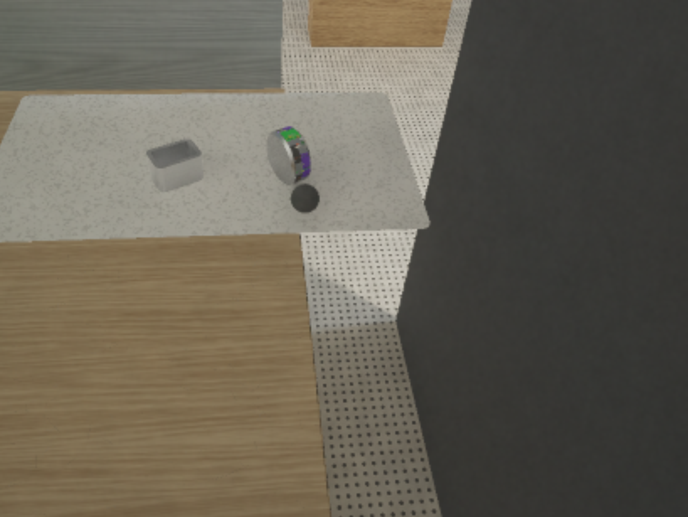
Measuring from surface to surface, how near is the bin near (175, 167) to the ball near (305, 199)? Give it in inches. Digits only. 5.8
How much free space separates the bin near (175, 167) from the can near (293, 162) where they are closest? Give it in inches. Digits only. 3.9
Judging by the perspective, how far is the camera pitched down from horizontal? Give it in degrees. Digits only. 47
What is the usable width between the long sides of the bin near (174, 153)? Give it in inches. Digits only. 1.5
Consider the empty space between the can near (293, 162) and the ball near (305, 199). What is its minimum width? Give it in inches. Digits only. 0.6
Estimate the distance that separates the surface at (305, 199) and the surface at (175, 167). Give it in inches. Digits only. 7.9
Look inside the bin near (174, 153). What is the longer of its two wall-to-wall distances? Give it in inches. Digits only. 2.4
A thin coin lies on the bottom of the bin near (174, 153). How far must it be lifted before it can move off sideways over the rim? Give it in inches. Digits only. 1.6
